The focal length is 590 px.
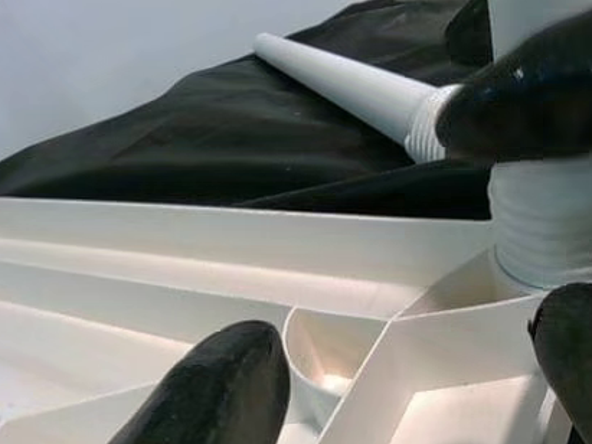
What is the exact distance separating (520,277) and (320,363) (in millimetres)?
68

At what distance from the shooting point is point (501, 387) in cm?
15.5

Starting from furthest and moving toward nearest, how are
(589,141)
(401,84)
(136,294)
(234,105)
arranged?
1. (234,105)
2. (401,84)
3. (136,294)
4. (589,141)

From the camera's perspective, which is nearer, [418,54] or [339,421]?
[339,421]

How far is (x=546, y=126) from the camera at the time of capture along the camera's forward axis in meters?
0.119

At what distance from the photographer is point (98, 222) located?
30.9 centimetres

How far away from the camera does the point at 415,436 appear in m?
0.157

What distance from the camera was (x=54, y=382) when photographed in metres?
0.241

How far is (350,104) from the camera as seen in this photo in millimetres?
354

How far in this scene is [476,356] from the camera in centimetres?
15.9

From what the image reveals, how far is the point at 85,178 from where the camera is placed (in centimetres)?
39.9

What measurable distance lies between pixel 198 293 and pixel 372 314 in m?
0.062

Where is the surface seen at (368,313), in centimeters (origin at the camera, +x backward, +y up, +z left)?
(-21.3, -3.3, -2.7)

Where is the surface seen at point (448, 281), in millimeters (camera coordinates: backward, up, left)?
(-189, -20, -50)

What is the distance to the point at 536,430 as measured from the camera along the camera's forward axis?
0.434ft

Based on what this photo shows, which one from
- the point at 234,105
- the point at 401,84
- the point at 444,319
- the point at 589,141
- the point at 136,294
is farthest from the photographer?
the point at 234,105

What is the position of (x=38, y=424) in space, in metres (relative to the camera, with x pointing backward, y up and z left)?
(-0.177, -0.059, 0.074)

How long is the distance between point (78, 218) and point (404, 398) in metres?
0.214

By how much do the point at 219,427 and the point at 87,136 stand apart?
0.447 m

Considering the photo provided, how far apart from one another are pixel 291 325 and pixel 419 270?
2.08 inches

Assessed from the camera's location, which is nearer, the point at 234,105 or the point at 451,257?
the point at 451,257

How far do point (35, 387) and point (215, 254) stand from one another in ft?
0.292

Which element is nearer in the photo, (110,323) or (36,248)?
(110,323)
